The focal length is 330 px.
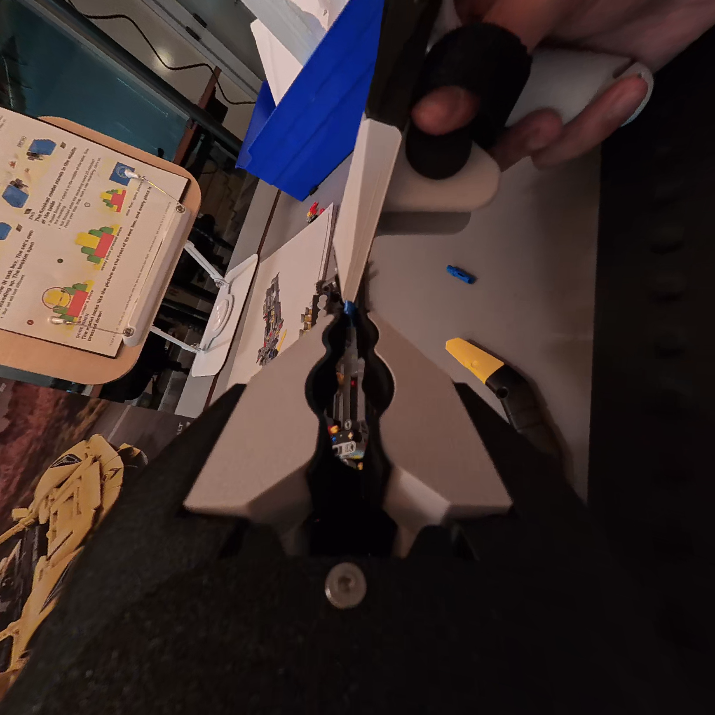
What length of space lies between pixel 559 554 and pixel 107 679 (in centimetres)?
6.8

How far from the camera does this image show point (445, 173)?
0.423ft

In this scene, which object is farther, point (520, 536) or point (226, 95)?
point (226, 95)

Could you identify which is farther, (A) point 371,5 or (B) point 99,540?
(A) point 371,5

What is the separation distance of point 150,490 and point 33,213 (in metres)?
0.564

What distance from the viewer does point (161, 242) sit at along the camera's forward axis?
462mm

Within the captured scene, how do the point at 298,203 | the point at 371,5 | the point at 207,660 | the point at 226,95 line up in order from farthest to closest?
the point at 226,95, the point at 298,203, the point at 371,5, the point at 207,660

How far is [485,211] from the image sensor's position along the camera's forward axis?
0.761ft

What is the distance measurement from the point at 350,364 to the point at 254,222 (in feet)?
1.775

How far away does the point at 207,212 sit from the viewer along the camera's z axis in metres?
3.604

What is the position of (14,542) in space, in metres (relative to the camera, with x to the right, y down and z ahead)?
(-0.333, 0.178, 0.318)

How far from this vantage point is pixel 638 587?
0.107m

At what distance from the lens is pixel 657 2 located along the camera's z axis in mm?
122

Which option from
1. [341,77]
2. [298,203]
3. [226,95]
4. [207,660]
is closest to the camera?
[207,660]

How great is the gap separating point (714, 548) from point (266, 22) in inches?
17.89

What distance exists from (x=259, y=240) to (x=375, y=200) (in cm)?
54.6

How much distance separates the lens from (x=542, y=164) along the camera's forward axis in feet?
0.540

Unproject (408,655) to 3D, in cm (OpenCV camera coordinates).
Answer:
(0.6, 3.8, 4.4)

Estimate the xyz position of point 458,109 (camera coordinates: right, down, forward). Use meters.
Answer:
(0.035, -0.087, 0.115)

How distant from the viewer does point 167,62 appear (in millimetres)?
3706

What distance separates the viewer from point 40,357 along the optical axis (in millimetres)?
403

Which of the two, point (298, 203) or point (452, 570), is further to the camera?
point (298, 203)

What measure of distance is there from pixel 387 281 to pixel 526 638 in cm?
26.2
